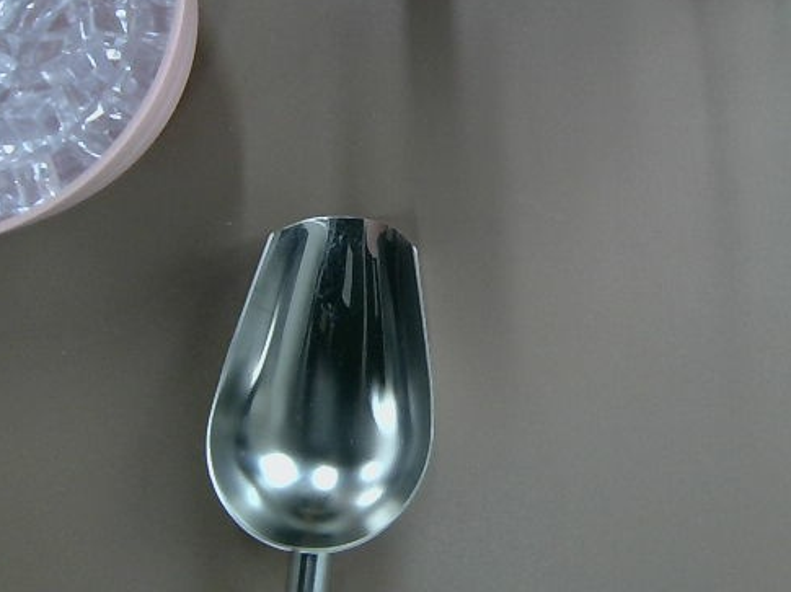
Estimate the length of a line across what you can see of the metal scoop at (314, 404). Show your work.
Real size: about 9.7 cm
Edge pixels: (212, 404), (433, 404)
Apparent size = 433 - 212 = 221 px
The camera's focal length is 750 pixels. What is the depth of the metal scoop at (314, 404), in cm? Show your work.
Distance = focal length * real size / apparent size = 750 * 9.7 / 221 = 32.9 cm
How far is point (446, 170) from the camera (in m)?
0.377
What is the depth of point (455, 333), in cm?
37.1
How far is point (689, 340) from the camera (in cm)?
37.5
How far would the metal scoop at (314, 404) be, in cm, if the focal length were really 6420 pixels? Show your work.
Distance = focal length * real size / apparent size = 6420 * 9.7 / 221 = 281.8 cm
